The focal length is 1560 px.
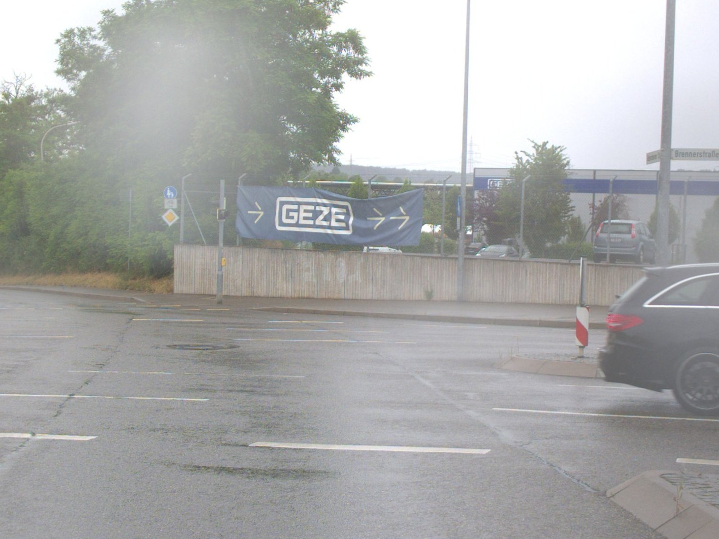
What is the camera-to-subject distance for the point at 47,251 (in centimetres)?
7543

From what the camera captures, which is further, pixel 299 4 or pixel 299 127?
pixel 299 127

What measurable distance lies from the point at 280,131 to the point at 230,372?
101 feet

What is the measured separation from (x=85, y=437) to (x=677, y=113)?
1021 centimetres

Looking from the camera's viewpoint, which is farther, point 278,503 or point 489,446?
point 489,446

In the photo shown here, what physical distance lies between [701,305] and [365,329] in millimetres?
14668

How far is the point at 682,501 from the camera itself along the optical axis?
8738 millimetres

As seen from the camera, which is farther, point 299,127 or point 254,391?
point 299,127

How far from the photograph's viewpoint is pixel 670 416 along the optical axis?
1472 centimetres

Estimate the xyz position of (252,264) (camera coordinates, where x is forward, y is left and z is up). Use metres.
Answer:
(45.17, 3.11, 0.16)

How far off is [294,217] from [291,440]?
3197 centimetres

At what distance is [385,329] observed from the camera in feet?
95.3

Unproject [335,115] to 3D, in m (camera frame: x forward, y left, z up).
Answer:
(49.09, 0.76, 4.82)

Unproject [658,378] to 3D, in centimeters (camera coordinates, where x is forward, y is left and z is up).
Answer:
(1469, -281, -101)

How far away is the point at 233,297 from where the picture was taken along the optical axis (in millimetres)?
41376

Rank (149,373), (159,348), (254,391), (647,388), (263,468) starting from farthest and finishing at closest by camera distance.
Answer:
(159,348) → (149,373) → (254,391) → (647,388) → (263,468)

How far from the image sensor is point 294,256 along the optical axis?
43920 millimetres

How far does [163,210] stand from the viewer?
173 ft

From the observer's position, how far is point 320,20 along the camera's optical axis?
50943 mm

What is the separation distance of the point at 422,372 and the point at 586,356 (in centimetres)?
446

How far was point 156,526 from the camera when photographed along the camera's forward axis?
852 centimetres

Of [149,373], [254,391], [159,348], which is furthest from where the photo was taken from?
[159,348]

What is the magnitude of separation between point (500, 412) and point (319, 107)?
113 feet
